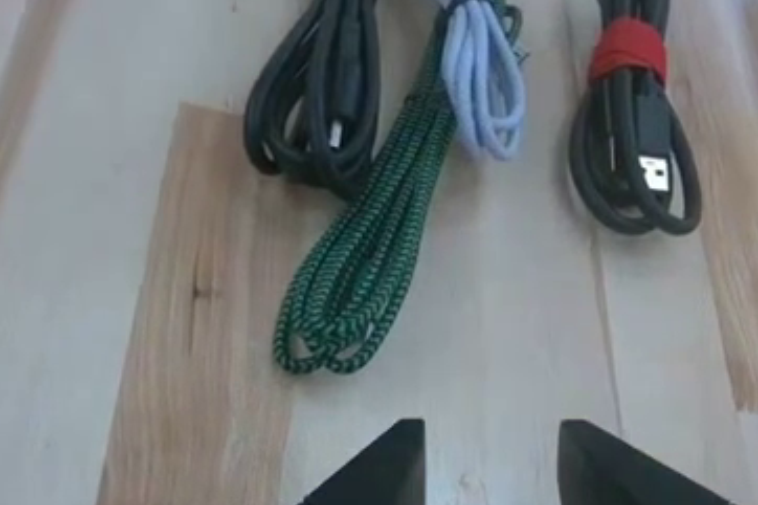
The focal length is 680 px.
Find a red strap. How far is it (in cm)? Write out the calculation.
Position in the image: (629, 49)
Endpoints: (595, 50), (666, 50)
Size in pixels = 666 − 595 = 71 px
True size ≈ 2.5 cm
Depth = focal length × true size / size in pixels = 680 × 2.5 / 71 = 23.9 cm
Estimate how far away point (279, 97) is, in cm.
17.9
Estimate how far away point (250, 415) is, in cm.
16.3
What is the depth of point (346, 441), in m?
0.17
